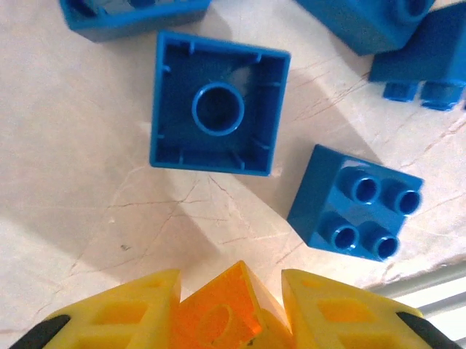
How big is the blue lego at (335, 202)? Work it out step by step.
Real span ~ 3.5 cm
Edges: (299, 190), (401, 225)
Span in the image = sqrt((401 - 299)**2 + (225 - 190)**2) = 108 px
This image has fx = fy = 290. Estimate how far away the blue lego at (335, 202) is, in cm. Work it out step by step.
Depth = focal length * real span / span in the image = 290 * 3.5 / 108 = 9.4 cm
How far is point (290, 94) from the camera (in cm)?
9.5
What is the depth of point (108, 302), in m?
0.069
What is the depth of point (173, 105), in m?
0.087
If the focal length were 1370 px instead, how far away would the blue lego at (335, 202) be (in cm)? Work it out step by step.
Depth = focal length * real span / span in the image = 1370 * 3.5 / 108 = 44.4 cm
